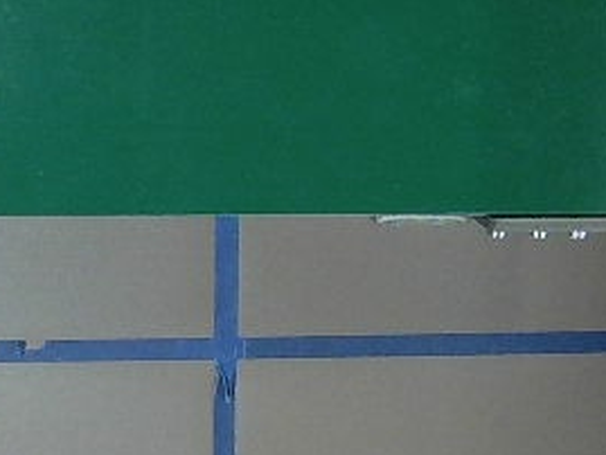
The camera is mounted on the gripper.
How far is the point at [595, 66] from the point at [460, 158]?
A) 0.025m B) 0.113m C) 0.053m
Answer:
C)
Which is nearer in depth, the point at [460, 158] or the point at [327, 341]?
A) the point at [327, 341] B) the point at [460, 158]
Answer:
B)
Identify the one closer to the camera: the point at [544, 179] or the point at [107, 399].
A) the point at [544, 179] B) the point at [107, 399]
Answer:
A)
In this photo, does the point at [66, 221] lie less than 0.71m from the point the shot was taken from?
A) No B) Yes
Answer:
B)
